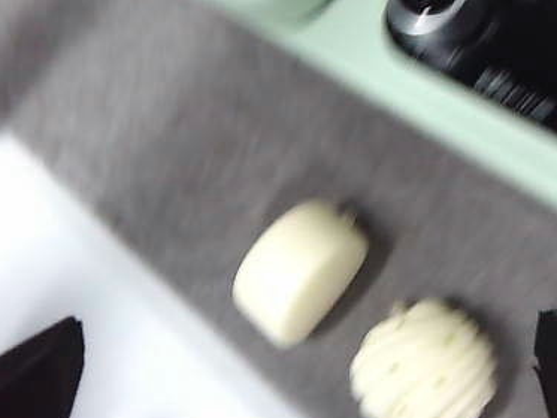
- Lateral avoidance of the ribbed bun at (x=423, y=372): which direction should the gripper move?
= left
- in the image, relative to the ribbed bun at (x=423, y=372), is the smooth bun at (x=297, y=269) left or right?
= left
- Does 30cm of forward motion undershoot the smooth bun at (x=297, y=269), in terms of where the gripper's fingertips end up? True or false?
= False
